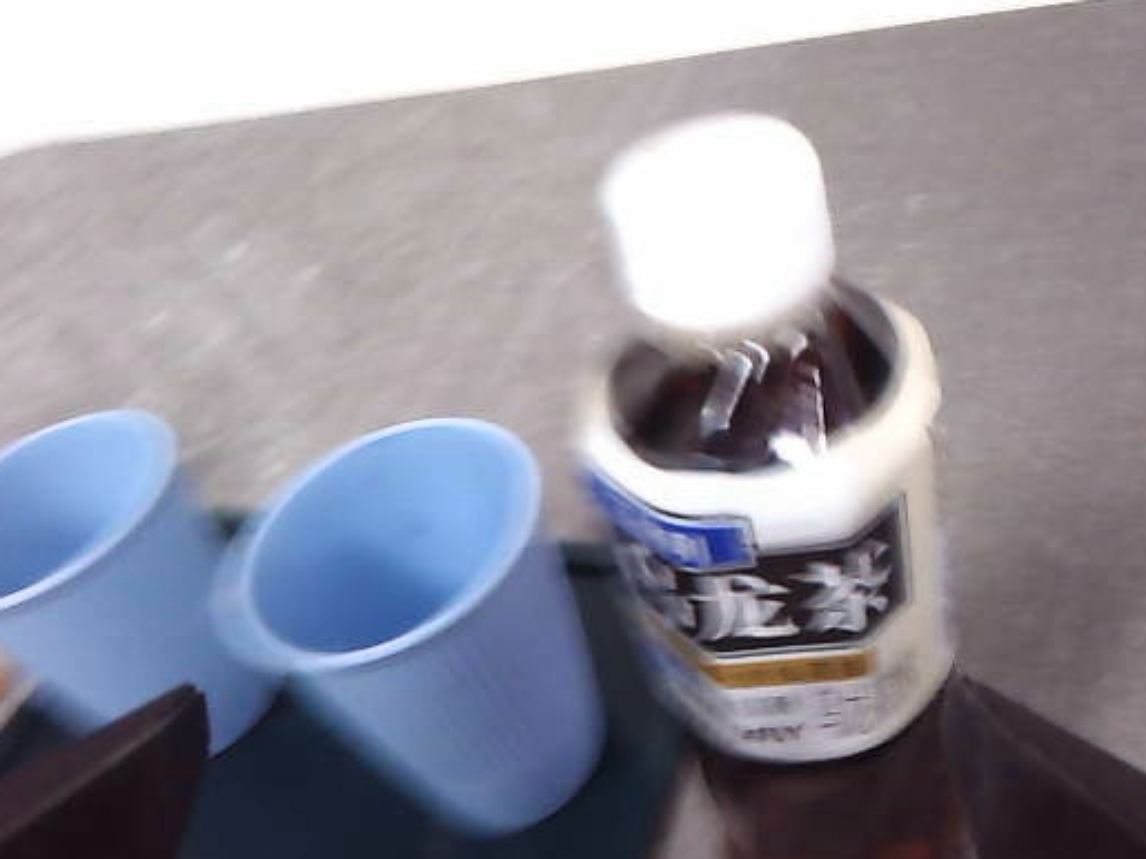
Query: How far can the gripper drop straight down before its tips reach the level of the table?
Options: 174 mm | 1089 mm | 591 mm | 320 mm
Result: 174 mm
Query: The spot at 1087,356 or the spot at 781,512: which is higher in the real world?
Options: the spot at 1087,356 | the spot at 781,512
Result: the spot at 781,512
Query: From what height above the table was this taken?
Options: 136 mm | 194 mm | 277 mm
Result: 277 mm
